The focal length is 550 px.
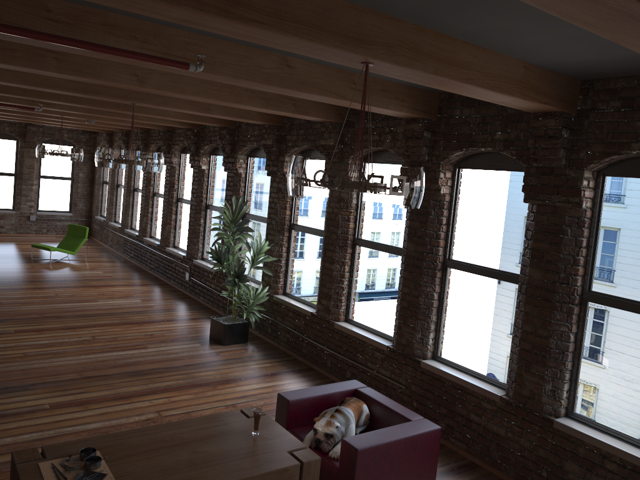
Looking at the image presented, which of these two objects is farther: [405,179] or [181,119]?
[181,119]

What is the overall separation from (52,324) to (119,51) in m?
6.00

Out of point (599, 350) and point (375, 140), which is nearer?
point (599, 350)

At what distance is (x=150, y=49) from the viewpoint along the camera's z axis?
3832mm

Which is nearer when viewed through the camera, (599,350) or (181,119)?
(599,350)

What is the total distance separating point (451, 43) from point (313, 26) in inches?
41.3

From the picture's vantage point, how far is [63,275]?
11079 millimetres

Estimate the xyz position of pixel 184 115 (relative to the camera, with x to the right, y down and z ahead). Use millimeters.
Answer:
(-2094, -1534, 8568)

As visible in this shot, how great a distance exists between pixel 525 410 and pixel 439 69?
9.85 feet

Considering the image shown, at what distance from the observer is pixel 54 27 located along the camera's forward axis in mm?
3477

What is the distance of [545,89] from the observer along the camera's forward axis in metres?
4.08

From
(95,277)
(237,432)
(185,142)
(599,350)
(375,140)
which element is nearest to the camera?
(237,432)

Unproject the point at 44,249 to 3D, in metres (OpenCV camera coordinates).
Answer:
(-6.06, 0.76, 12.17)

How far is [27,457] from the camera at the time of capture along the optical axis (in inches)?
134

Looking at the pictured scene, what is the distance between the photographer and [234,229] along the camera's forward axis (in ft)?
25.0

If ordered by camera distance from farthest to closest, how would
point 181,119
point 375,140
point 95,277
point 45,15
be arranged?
point 95,277 > point 181,119 > point 375,140 > point 45,15

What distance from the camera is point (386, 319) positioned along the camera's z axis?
6323 millimetres

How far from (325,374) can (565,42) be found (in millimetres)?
4882

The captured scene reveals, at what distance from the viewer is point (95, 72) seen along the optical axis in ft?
16.4

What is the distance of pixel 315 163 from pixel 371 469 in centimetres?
232

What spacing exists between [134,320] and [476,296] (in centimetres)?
541

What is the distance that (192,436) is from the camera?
3875 mm

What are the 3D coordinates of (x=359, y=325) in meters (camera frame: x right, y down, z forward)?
(0.48, 1.34, 6.68)
